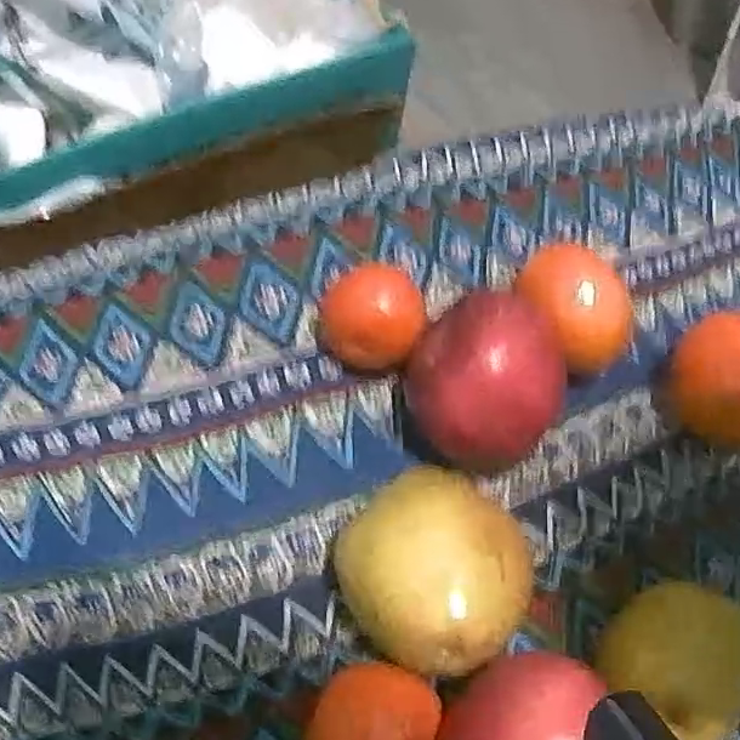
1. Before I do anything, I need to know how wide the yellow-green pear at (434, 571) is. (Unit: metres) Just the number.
0.069
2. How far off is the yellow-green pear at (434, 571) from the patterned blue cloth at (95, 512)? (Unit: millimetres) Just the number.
141
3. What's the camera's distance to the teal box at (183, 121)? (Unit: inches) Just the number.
18.1
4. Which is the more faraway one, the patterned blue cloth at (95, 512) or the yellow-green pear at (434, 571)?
patterned blue cloth
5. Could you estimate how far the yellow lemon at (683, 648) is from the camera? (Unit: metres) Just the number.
0.221
